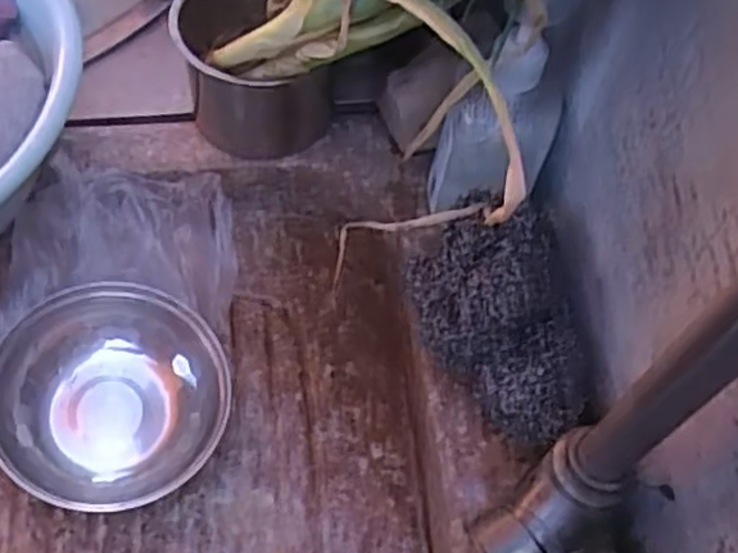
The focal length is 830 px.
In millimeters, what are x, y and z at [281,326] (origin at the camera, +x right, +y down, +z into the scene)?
(-60, 34, 568)

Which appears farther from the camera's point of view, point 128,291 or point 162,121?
point 162,121

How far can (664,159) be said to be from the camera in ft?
1.261

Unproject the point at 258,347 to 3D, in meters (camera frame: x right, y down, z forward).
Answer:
(-0.074, 0.047, 0.557)

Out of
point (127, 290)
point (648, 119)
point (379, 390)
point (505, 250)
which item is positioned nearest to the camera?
point (648, 119)

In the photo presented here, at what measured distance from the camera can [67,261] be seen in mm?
506

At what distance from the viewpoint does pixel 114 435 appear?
0.496 m

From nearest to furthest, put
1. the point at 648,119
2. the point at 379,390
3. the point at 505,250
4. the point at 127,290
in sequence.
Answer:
1. the point at 648,119
2. the point at 505,250
3. the point at 127,290
4. the point at 379,390

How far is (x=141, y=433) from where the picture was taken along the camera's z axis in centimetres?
50.3

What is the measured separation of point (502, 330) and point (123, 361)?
0.759 ft

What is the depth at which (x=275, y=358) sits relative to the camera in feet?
1.821

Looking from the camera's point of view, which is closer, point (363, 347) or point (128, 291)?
point (128, 291)

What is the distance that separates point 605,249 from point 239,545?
0.873 ft

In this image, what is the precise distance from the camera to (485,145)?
480 millimetres

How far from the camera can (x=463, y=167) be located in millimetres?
495

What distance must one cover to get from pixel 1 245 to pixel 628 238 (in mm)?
389

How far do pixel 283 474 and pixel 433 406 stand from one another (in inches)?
4.11

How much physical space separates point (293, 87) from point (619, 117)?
215 mm

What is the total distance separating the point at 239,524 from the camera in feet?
1.616

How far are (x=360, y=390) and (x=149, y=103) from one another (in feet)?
0.834

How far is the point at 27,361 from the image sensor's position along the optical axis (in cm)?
48.6

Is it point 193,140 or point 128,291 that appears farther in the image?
point 193,140

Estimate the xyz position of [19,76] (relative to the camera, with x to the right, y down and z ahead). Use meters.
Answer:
(-0.205, -0.118, 0.476)
